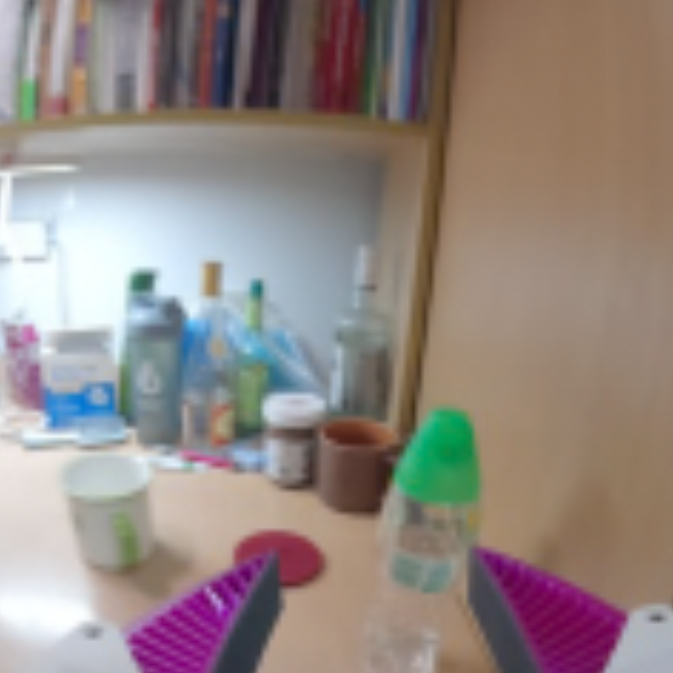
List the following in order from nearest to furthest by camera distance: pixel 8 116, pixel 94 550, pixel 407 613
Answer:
pixel 407 613
pixel 94 550
pixel 8 116

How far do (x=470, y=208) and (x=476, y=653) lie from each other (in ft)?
1.409

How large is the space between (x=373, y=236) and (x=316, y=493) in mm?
530

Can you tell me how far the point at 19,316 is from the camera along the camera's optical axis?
0.720 metres

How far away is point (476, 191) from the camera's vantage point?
478mm

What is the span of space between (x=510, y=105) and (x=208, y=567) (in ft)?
1.736

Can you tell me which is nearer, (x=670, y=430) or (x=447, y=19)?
(x=670, y=430)

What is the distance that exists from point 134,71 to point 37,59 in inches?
6.43

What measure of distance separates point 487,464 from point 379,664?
200 mm

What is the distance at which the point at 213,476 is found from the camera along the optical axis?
643 mm

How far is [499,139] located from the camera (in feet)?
1.388

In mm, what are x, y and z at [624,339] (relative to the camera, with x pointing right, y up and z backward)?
(162, 0, -249)

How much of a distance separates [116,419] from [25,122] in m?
0.472

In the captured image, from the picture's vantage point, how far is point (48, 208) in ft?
2.843

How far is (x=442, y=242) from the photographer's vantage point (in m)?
0.576

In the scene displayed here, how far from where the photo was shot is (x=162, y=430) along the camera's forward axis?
2.297 ft

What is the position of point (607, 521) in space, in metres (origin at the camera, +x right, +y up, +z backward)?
(0.158, -0.108, -0.248)

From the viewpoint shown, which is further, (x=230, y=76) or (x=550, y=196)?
(x=230, y=76)

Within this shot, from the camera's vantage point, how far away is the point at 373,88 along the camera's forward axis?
581 millimetres

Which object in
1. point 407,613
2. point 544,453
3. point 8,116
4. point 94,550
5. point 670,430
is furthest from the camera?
point 8,116

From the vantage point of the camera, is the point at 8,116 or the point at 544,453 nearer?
the point at 544,453

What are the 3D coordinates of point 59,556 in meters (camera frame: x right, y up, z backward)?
(-0.294, -0.222, -0.424)

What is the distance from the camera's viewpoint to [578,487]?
0.282m
